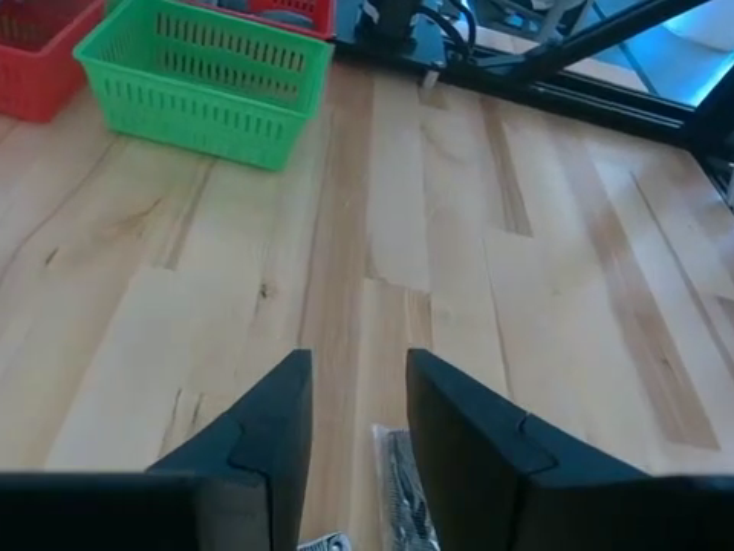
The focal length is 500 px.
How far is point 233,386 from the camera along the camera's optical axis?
239 millimetres

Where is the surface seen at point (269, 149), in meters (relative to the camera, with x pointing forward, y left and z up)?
(0.334, 0.067, 0.086)

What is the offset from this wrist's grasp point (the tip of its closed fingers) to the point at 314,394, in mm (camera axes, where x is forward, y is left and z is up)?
(139, 27, -40)

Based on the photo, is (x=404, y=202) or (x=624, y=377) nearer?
(x=624, y=377)

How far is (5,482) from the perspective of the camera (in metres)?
0.03

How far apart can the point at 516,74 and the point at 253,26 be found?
0.28 m

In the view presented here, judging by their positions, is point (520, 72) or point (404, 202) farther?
point (520, 72)

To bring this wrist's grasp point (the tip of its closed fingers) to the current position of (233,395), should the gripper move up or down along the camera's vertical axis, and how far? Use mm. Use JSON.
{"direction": "down", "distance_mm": 38}

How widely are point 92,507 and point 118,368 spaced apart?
0.724 ft

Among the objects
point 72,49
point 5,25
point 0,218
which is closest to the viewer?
point 0,218

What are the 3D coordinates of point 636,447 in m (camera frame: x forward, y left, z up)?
(0.288, -0.149, -0.096)

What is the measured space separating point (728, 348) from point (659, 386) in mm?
86

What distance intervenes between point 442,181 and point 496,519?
35.7cm

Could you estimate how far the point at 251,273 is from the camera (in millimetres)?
287

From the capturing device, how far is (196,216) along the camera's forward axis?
11.96 inches

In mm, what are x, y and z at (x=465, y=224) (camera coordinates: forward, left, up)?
(377, -72, 38)

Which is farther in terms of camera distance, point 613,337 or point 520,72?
point 520,72

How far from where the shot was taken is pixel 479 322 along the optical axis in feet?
1.04

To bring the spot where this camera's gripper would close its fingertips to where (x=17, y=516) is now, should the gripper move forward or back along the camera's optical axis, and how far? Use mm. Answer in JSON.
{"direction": "back", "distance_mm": 78}

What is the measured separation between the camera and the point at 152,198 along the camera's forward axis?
0.30 meters

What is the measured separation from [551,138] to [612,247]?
0.15 m

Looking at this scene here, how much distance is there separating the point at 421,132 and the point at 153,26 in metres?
0.23

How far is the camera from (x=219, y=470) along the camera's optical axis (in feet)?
0.18

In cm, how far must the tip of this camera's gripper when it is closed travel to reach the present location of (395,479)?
14.5

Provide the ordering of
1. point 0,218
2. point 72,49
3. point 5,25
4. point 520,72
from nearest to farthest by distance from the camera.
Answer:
point 0,218 < point 72,49 < point 5,25 < point 520,72

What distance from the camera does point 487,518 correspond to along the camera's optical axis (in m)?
0.07

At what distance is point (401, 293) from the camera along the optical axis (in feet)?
1.02
